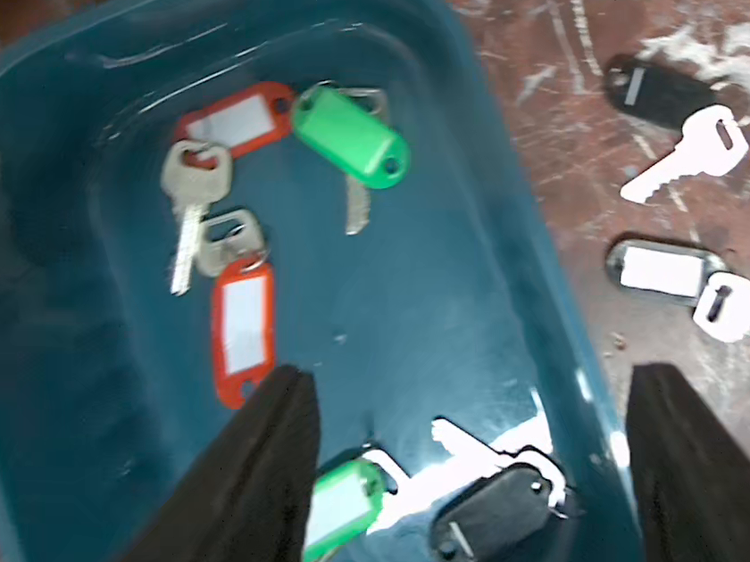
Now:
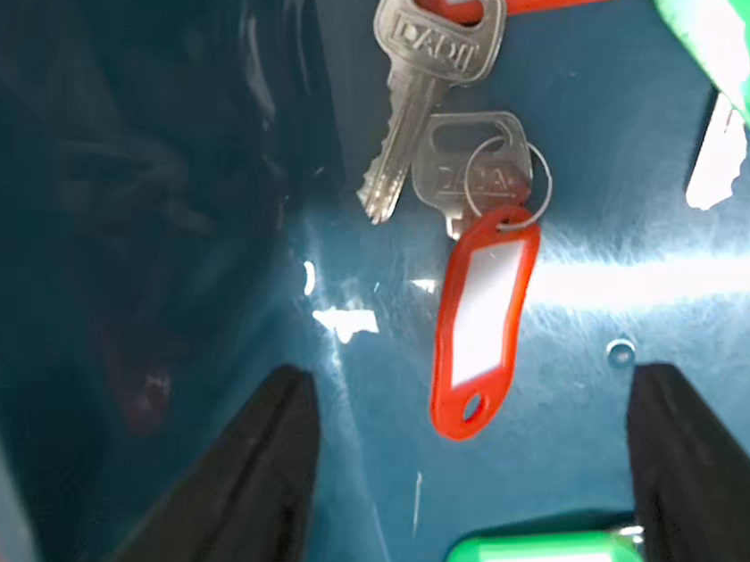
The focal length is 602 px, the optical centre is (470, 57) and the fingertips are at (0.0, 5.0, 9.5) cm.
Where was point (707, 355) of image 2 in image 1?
[383, 318]
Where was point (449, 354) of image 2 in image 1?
[223, 354]
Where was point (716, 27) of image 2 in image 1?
[328, 137]
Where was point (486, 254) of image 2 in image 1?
[237, 287]
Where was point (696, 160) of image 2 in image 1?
[346, 210]
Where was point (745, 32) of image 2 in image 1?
[344, 136]
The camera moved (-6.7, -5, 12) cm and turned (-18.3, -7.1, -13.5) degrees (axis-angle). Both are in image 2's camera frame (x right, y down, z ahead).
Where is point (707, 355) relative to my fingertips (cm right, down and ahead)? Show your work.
Match in image 1: (383, 318)
Lens distortion: small
With the camera's turn undone = (383, 318) rotated by (18.3, 7.1, 13.5) degrees = (430, 94)
Parallax in x = 430 - 707 = -277 px
Pixels from centre = 430 - 470 = -40 px
Depth = (focal length · move right - pixels from centre · move ahead) / parallax = (602 · (-6.7) - (-40) · 12) / (-277) = (-4033.4 - (-480)) / (-277) = -3553.4 / (-277) = 12.8 cm
Right of the camera ≈ 5.1 cm
Down from the camera ≈ 6.0 cm
From the fingertips = (right, down, depth) - fingertips = (5.1, 6.0, 12.8) - (0.0, 5.0, 9.5) = (5.1, 1.0, 3.3) cm
Between the fingers? no
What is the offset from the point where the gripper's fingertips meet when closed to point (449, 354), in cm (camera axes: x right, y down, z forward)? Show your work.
Match in image 1: (223, 354)
Lens distortion: small
With the camera's turn undone = (223, 354) rotated by (18.3, 7.1, 13.5) degrees = (289, 87)
Parallax in y = 87 - 354 = -267 px
Pixels from centre = 87 - 57 = 30 px
Depth = (focal length · move down - pixels from centre · move ahead) / parallax = (602 · (-5) - 30 · 12) / (-267) = (-3010 - 360) / (-267) = -3370 / (-267) = 12.6 cm
Right of the camera ≈ -0.4 cm
Down from the camera ≈ 5.8 cm
From the fingertips = (right, down, depth) - fingertips = (-0.4, 5.8, 12.6) - (0.0, 5.0, 9.5) = (-0.4, 0.8, 3.1) cm
Between the fingers? no
